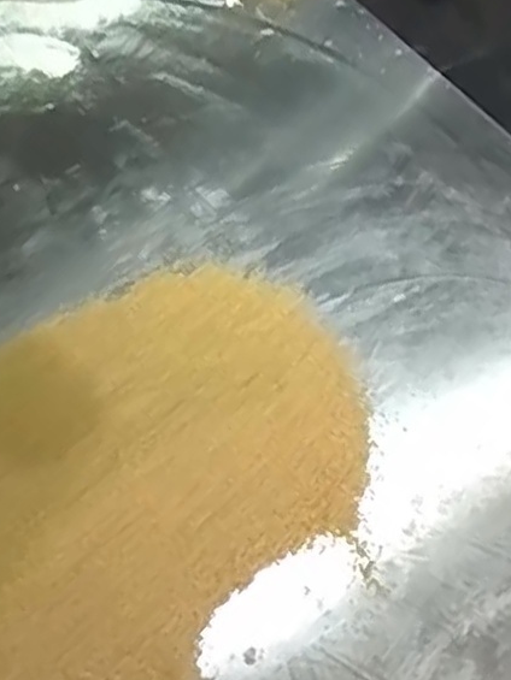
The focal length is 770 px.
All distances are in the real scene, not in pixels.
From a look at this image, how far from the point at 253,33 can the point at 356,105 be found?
15.9 cm

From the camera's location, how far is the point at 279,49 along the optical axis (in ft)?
2.666

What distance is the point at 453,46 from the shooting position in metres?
1.763

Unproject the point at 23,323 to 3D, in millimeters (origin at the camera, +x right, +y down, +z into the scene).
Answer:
(-199, -15, 666)

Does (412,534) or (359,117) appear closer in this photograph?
(412,534)

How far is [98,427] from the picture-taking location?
56.0cm

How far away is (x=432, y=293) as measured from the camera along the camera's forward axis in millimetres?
653

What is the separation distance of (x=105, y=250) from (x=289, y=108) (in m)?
0.238

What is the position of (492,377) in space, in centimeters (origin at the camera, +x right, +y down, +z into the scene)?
(19.1, 3.0, 61.7)

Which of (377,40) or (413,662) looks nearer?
(413,662)

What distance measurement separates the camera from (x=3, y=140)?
0.795 meters

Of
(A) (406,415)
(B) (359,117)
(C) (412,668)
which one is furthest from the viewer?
(B) (359,117)

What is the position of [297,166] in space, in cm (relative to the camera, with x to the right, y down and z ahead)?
(4.0, -16.7, 72.6)

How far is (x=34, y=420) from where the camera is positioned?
1.901ft

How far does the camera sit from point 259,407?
57.5 cm

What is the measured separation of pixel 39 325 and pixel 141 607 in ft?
0.850

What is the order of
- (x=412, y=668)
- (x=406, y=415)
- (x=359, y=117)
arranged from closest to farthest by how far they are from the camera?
(x=412, y=668) → (x=406, y=415) → (x=359, y=117)

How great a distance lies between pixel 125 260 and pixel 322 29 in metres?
0.356

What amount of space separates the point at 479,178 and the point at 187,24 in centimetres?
37.5

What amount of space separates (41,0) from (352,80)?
37.4cm

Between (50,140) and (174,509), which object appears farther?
(50,140)

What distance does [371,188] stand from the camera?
2.344 ft

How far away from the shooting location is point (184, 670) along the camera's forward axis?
527 millimetres
